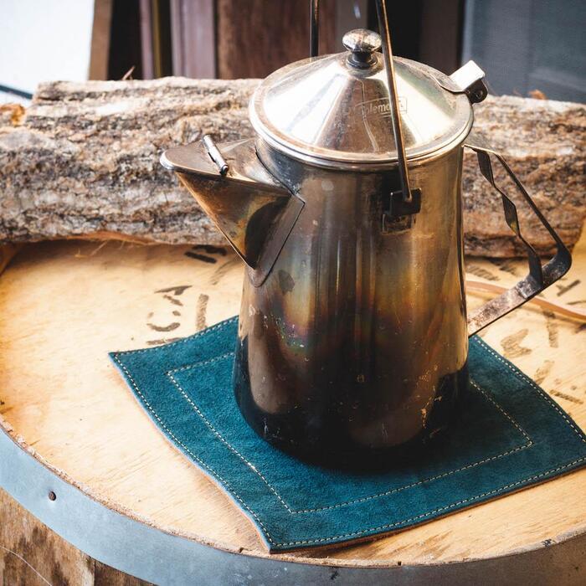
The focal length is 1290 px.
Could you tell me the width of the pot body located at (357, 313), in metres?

I'd estimate 0.150 m.

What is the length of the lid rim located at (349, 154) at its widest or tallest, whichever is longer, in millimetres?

I'd guess 134 mm.

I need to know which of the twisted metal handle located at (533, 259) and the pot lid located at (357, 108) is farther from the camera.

It would be the twisted metal handle.

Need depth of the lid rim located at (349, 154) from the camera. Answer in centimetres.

76.8 cm from the camera.

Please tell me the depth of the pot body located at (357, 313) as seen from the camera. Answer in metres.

It's roughly 0.818 m from the lens.

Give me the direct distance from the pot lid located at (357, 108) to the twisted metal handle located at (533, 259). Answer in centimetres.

I get 20.1 cm.

